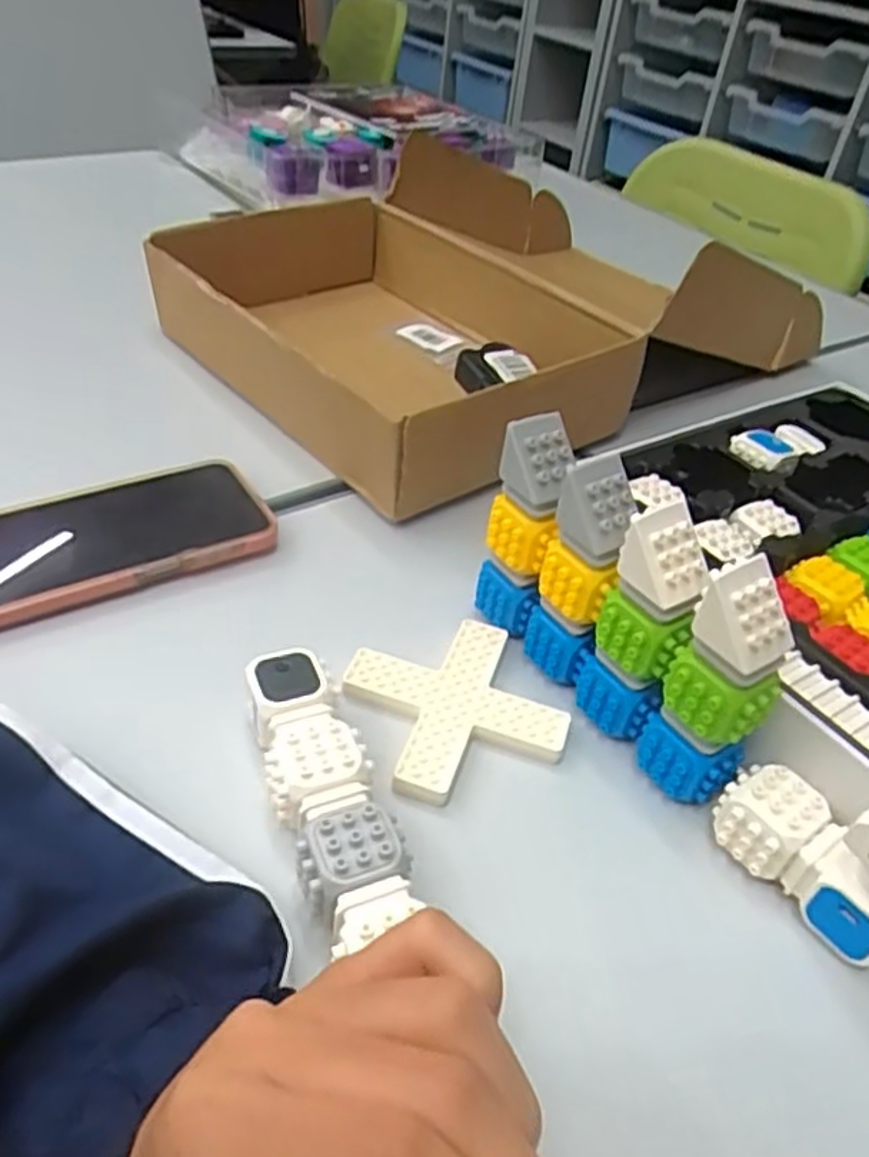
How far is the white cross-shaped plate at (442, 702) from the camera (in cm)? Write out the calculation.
Opposite edges: (392, 784), (570, 716)
Actual span ~ 8.7 cm
Span in the image = sqrt((570 - 392)**2 + (784 - 716)**2) = 191 px
Focal length ~ 820 px
Depth = focal length * actual span / span in the image = 820 * 8.7 / 191 = 37.4 cm
